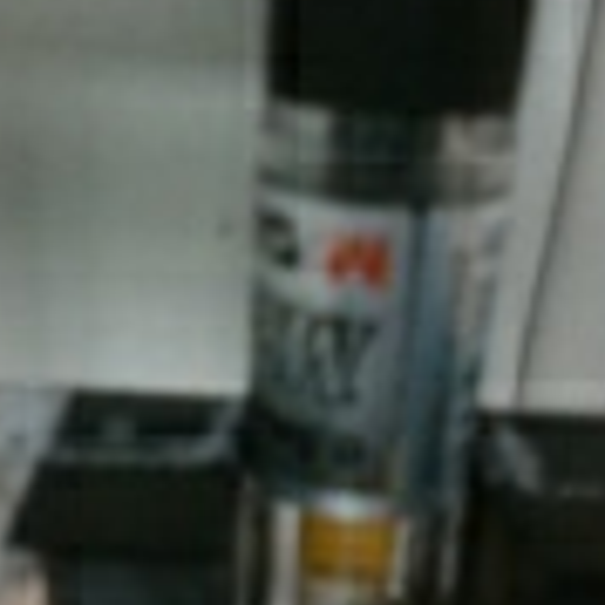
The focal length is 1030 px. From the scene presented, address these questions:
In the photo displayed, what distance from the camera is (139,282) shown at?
11.9 cm

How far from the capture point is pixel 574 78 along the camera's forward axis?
0.097 metres

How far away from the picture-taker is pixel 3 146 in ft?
0.372

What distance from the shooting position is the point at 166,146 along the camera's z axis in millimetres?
112

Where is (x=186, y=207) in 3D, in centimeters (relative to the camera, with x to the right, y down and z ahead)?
(-1.3, -1.1, 11.5)

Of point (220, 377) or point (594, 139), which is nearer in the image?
point (594, 139)

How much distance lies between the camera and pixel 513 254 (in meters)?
0.103

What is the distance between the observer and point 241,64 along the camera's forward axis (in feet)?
0.351

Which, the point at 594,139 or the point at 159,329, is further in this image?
the point at 159,329

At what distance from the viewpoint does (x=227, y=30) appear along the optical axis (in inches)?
4.15

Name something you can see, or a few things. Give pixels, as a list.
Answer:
- pen [377, 282]

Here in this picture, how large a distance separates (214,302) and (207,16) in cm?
3.3

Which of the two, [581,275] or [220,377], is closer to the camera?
[581,275]

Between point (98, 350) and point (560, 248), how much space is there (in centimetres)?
5.5

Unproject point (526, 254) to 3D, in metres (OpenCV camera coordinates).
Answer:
(0.023, -0.005, 0.104)

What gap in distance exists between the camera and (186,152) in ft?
0.367
